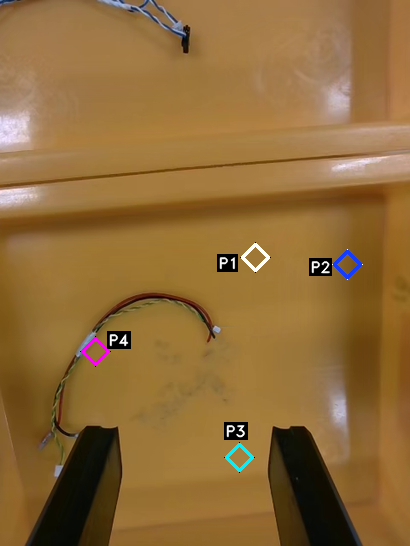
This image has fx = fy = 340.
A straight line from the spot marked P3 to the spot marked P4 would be 0.15 m long.
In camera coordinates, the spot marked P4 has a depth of 0.25 m.
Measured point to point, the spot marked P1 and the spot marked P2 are 0.07 m apart.
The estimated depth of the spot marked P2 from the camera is 0.25 m.
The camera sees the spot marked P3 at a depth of 0.28 m.
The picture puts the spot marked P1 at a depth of 0.24 m.
